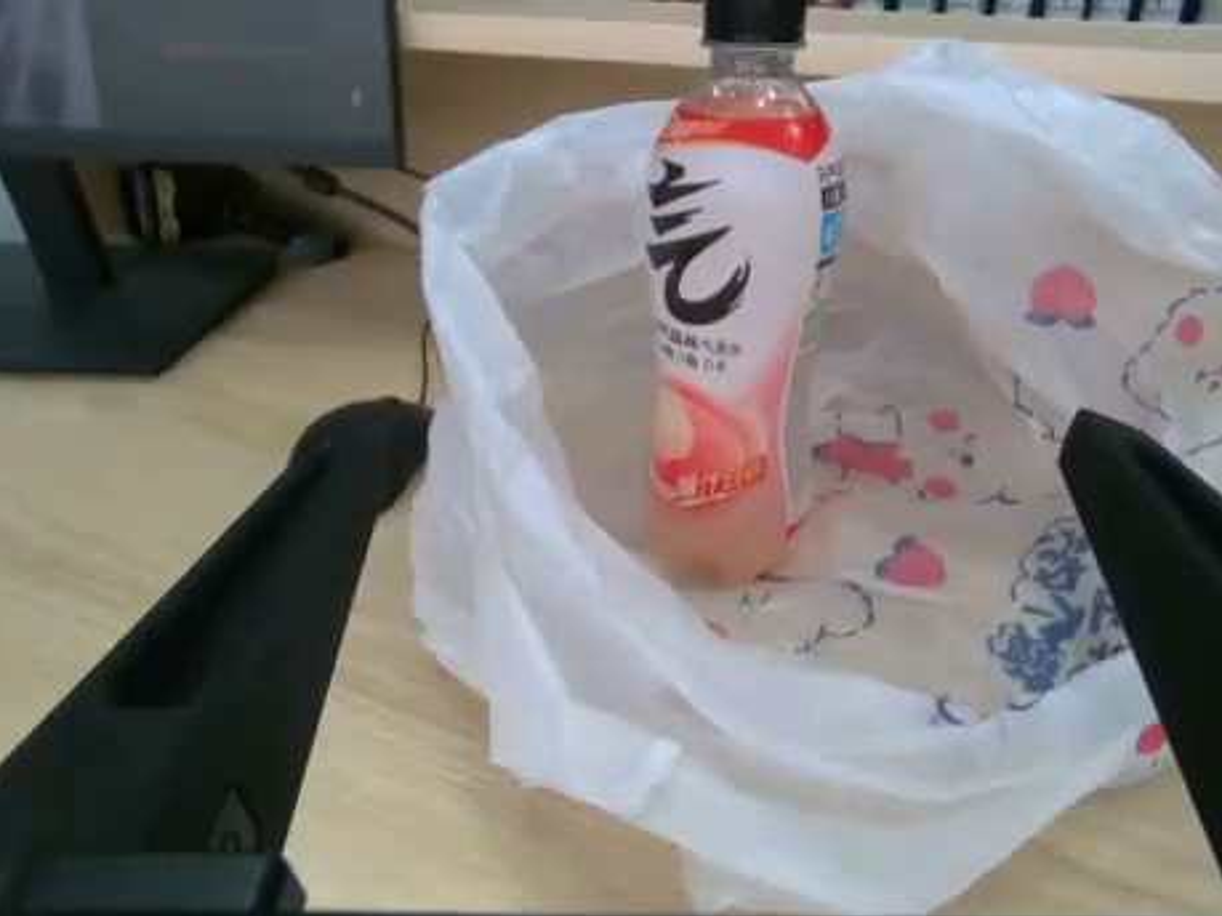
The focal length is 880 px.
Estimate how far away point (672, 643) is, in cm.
25.9
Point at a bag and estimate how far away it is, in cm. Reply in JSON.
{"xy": [845, 720], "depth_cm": 26.9}
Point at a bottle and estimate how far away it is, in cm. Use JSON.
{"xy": [744, 171], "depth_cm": 25.7}
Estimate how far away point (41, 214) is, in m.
0.545
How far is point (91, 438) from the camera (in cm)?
45.0
